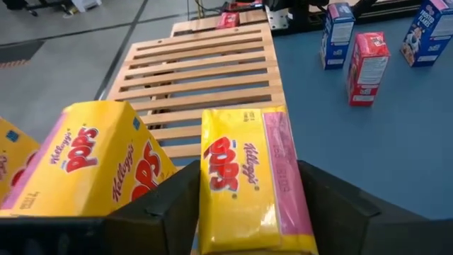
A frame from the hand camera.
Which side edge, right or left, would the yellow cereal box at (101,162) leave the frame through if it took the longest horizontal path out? right
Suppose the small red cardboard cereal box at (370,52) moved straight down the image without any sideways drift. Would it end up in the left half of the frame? no
